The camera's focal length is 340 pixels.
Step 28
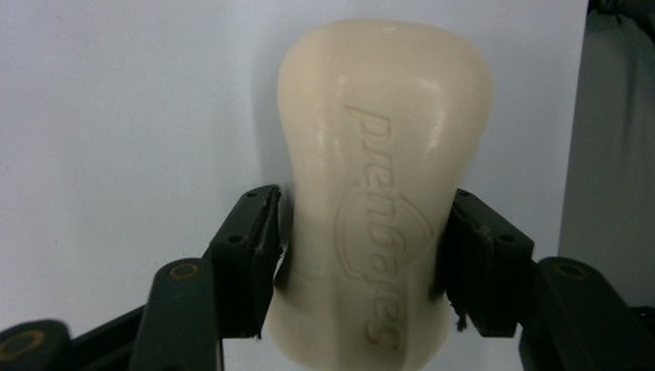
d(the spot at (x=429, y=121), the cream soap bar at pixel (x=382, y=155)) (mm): 11
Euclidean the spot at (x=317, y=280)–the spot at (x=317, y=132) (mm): 32
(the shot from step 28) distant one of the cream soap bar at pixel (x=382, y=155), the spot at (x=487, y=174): spot at (x=487, y=174)
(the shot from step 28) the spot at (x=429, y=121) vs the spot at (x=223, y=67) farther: spot at (x=223, y=67)
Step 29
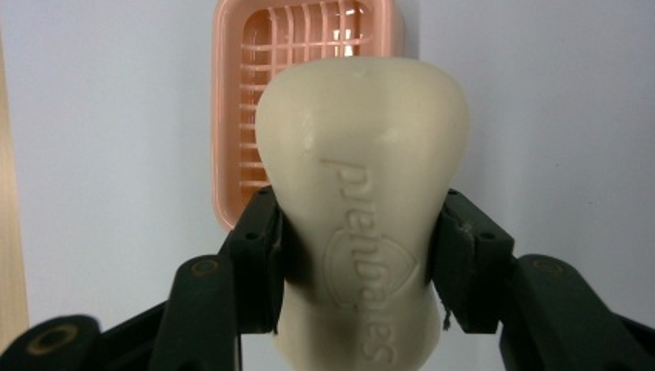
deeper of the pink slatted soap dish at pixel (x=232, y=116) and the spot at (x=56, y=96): spot at (x=56, y=96)
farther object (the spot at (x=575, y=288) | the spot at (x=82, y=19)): spot at (x=82, y=19)
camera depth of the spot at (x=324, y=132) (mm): 74
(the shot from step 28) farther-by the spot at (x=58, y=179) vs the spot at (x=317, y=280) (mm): 31
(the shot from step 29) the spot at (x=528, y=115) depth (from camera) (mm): 152
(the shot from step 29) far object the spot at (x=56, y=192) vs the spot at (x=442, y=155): spot at (x=56, y=192)
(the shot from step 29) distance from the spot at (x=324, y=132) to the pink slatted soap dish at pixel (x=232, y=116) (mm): 107
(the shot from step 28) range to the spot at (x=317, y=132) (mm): 69
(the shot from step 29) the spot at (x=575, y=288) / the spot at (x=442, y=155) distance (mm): 36
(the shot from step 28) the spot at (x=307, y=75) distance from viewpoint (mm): 68
